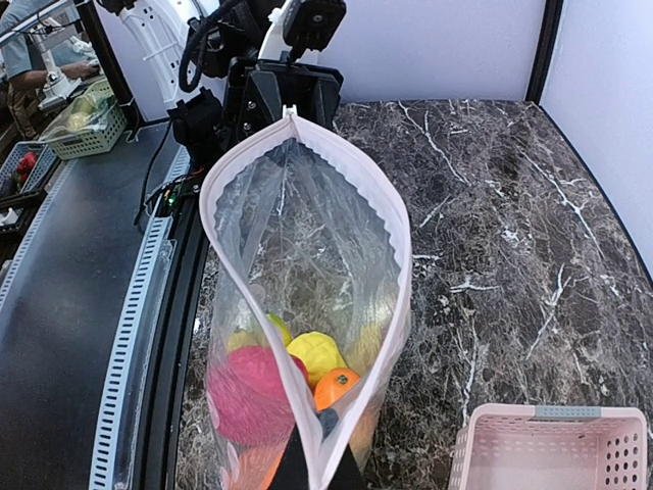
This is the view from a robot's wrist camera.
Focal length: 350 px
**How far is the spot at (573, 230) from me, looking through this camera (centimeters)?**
The camera is 45.9 centimeters from the spot at (573, 230).

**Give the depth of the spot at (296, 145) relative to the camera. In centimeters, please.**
The spot at (296, 145) sits about 19.6 centimeters away.

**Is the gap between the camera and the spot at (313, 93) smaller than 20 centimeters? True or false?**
false

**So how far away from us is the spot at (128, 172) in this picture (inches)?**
Depth: 26.5 inches.

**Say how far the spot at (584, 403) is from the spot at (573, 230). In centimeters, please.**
Around 27.9 centimeters, point to point.

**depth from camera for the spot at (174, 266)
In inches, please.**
19.8 inches from the camera.

